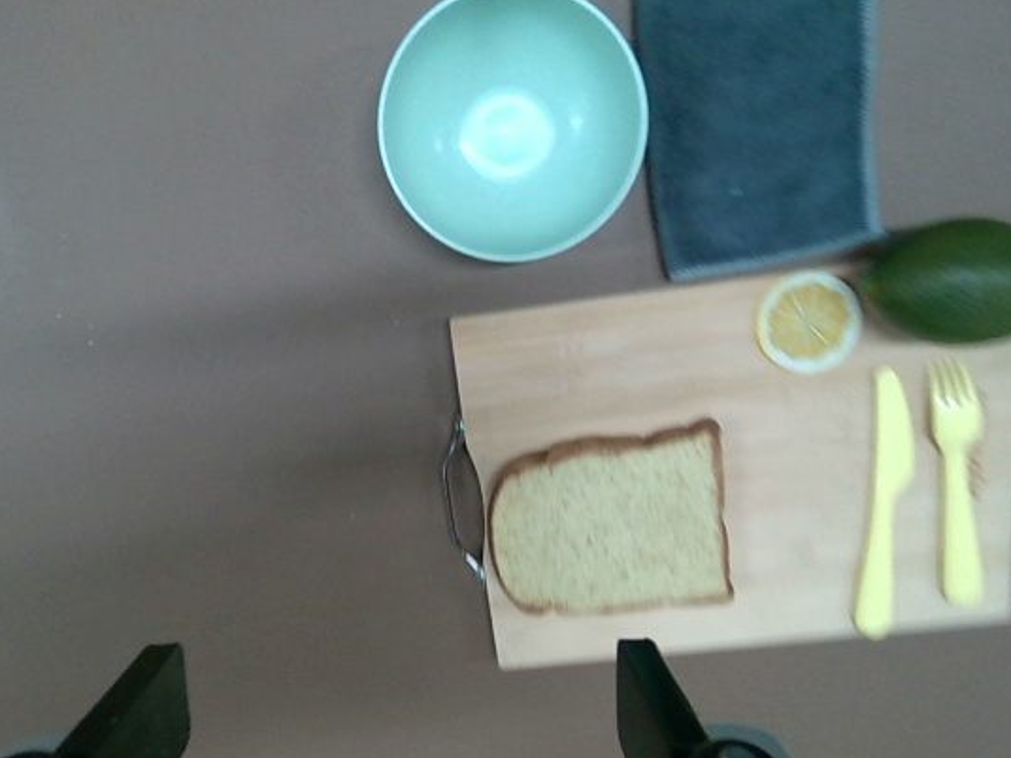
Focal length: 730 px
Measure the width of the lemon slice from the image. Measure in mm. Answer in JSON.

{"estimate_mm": 59}

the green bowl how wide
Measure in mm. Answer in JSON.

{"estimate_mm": 135}

